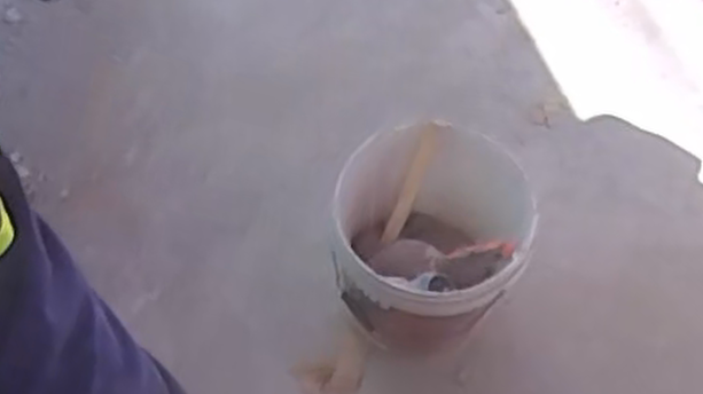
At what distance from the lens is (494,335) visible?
1565 millimetres

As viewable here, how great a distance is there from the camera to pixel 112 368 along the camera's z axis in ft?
1.701

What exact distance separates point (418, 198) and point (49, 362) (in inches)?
44.47

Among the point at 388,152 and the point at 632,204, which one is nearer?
the point at 388,152

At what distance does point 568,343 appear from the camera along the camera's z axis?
157.2 cm

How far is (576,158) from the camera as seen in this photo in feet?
5.759

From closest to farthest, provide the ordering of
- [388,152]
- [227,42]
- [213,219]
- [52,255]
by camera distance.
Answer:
[52,255] < [388,152] < [213,219] < [227,42]

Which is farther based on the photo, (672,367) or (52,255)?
(672,367)

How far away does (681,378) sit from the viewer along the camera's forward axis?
154.8cm

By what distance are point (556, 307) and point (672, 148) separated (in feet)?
1.402

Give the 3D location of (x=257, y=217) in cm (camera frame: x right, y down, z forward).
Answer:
(-16.9, 3.6, 165.5)

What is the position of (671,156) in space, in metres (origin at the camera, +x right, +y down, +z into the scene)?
(0.612, -0.078, 1.763)

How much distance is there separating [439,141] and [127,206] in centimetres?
59.2

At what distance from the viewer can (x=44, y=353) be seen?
0.485 meters

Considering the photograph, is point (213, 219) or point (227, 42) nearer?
point (213, 219)

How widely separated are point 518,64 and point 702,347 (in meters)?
0.672

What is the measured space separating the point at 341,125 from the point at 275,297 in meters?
0.410

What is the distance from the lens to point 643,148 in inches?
69.95

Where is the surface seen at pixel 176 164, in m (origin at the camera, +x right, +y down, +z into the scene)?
(-0.335, -0.062, 1.750)

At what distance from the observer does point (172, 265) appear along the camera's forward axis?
1599 mm

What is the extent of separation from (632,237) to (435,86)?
1.629 feet

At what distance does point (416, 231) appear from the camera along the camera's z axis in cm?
165.3

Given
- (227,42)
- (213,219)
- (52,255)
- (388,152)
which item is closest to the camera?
(52,255)
